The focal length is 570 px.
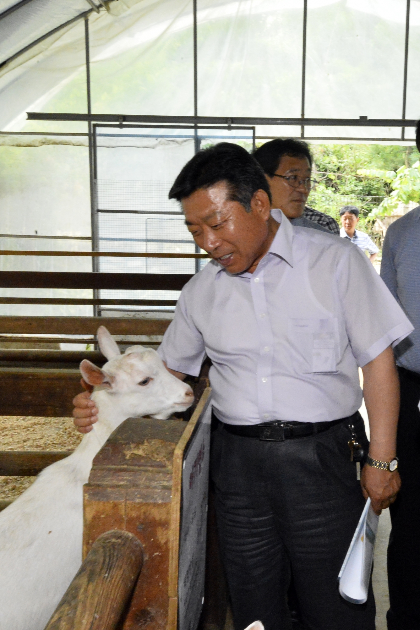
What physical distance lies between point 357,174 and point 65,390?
1459cm

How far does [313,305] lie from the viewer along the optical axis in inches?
59.9

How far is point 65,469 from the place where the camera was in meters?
1.69

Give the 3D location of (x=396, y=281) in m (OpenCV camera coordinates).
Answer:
(0.67, -0.12, 2.03)

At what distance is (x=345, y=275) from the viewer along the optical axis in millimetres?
1511

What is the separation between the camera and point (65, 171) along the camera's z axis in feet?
24.3

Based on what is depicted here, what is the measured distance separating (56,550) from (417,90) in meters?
7.49

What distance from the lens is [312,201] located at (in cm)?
1491

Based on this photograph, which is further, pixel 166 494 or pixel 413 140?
pixel 413 140

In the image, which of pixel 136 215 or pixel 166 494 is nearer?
pixel 166 494

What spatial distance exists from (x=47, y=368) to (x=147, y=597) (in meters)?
1.91

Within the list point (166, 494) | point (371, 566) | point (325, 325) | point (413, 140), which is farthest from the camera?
point (413, 140)

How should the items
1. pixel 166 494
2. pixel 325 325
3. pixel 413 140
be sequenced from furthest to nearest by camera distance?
pixel 413 140, pixel 325 325, pixel 166 494

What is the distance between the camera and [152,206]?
7.42 metres

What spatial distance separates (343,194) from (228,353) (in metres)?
14.7

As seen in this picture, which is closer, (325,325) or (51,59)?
(325,325)

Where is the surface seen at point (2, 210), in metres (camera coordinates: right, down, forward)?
(-2.75, -1.38, 7.50)

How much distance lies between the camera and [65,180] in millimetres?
7414

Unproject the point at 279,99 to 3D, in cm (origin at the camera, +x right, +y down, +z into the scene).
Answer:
(90, -279, 734)

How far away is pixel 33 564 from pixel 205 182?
3.55 ft

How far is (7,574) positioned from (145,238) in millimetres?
6307

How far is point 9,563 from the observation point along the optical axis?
1427 mm

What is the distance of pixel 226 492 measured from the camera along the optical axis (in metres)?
1.65
